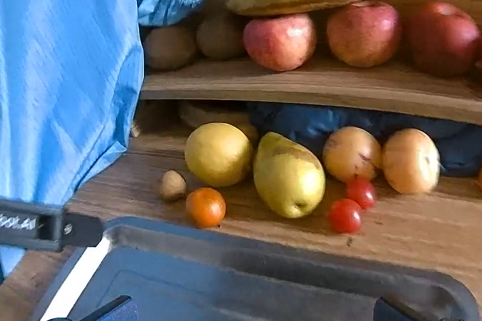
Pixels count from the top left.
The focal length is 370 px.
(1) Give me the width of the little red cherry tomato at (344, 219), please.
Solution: Approx. 24 millimetres.
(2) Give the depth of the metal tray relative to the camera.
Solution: Approx. 237 millimetres.
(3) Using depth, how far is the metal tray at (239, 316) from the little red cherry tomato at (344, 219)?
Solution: Approx. 101 millimetres.
